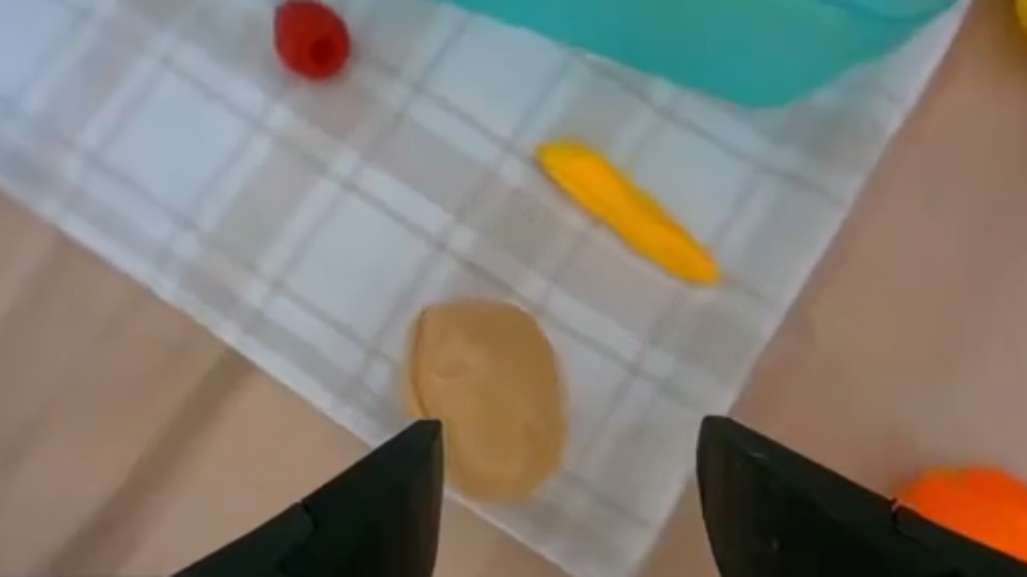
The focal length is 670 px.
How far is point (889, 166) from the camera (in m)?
0.22
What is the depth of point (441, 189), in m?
0.21
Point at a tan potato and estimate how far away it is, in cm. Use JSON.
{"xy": [486, 393], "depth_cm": 17.7}
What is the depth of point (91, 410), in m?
0.19
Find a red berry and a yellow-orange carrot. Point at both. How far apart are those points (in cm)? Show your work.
Red berry: pixel (308, 38), depth ≈ 20.4 cm
Yellow-orange carrot: pixel (625, 211), depth ≈ 20.4 cm
Gap in the image plane ≈ 11.0 cm
Depth gap = 20.4 - 20.4 = 0.0 cm
Distance = √(gap in the image plane² + depth gap²) = √(11.0² + 0.0²) = 11.0 cm
